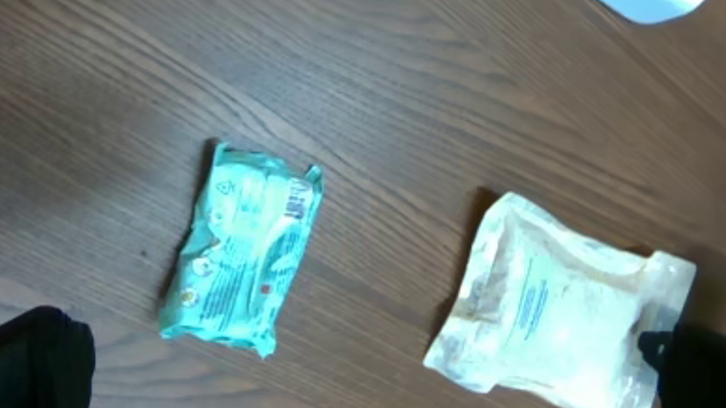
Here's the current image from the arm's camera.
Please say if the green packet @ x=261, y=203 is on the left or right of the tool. Left.
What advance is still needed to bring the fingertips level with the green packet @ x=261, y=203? 0.247 meters.
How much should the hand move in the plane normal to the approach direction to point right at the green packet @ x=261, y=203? 0.069 meters to the left, 0.133 meters down.
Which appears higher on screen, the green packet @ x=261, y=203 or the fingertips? The green packet @ x=261, y=203.
